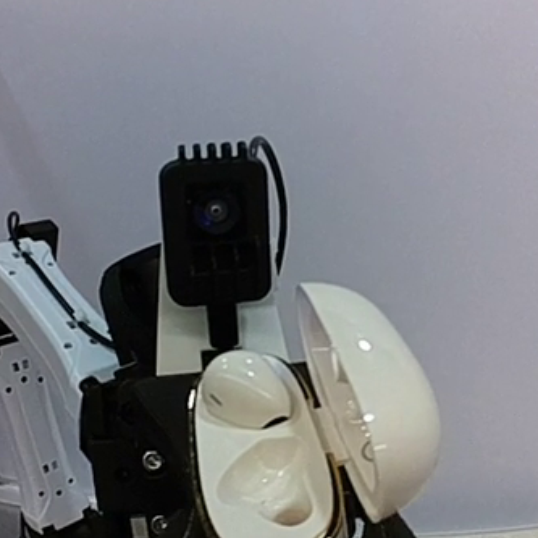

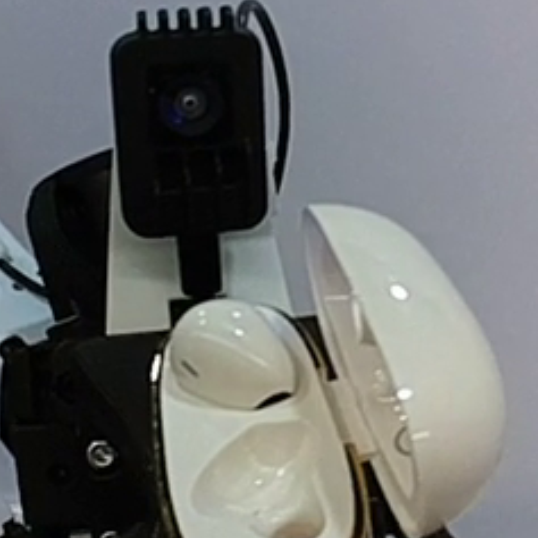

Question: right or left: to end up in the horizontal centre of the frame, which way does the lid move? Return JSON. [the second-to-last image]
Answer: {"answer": "left"}

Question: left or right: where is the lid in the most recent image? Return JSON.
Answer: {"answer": "right"}

